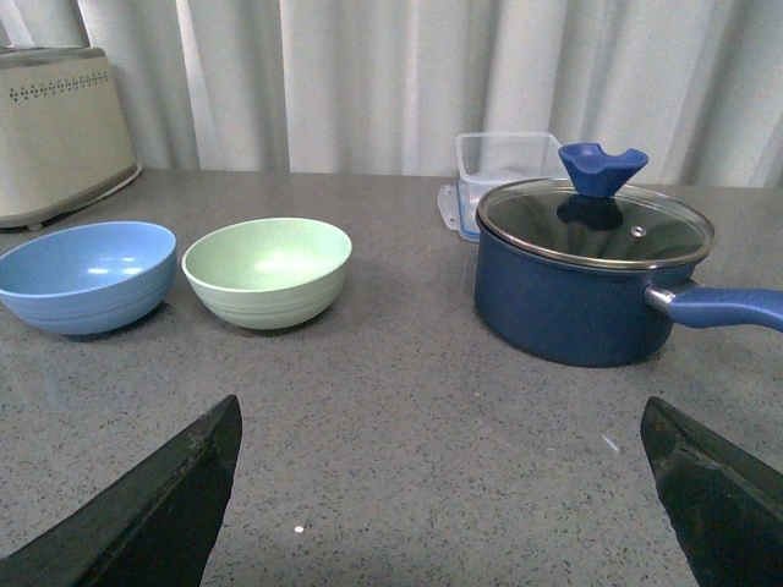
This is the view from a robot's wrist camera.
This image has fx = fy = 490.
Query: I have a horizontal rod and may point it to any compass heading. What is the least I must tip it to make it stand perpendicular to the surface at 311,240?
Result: 18°
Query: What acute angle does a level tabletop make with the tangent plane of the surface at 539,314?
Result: 86°
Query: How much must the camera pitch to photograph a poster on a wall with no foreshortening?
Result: 30°
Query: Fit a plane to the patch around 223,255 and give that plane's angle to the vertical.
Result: 23°
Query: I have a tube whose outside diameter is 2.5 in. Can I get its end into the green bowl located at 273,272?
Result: Yes
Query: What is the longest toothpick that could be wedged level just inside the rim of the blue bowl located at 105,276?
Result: 5.0 in
